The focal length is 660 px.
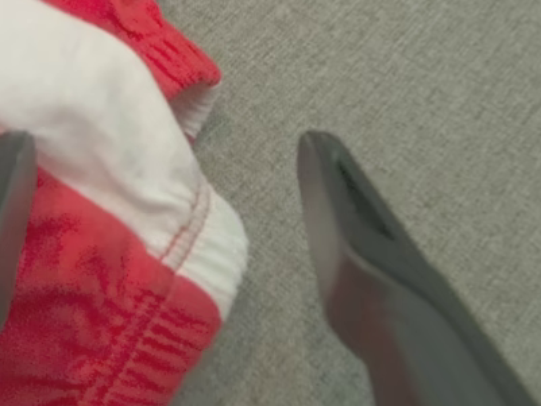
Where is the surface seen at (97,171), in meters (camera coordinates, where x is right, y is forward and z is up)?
(-0.029, 0.109, 0.005)

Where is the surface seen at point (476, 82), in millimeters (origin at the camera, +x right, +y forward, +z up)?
(58, 199, 35)

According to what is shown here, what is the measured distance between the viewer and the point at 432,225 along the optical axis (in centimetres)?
18.1

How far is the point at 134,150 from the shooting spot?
0.365 ft

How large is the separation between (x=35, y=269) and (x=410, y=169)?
0.113m

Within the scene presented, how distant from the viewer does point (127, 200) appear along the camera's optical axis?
4.42 inches

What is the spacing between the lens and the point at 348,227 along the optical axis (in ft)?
0.298

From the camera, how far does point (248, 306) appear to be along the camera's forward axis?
0.550 feet

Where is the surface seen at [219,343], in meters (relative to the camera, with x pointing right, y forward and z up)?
(-0.013, 0.164, -0.033)

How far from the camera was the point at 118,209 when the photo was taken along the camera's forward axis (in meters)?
0.112

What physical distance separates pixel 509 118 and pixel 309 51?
0.189 feet

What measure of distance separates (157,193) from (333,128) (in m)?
0.085

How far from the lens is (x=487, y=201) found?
18.6 cm

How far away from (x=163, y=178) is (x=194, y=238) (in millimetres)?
13

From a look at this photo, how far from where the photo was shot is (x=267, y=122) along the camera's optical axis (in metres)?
0.187

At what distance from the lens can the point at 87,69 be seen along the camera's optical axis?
0.355ft
